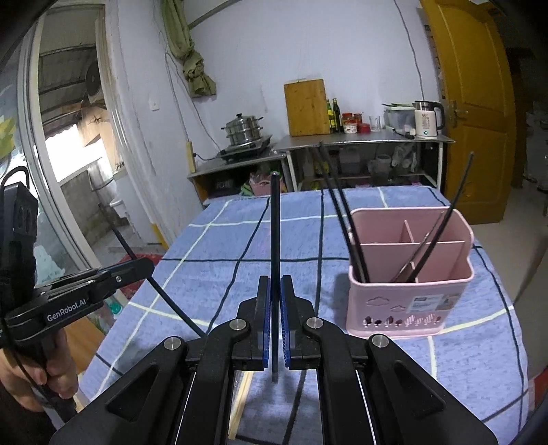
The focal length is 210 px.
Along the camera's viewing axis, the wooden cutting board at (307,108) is 54in out.
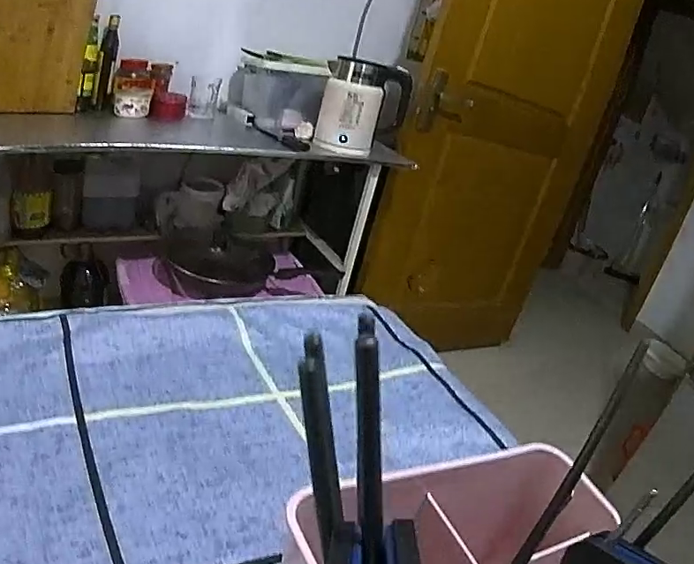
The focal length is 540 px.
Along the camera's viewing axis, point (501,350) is 84in out.
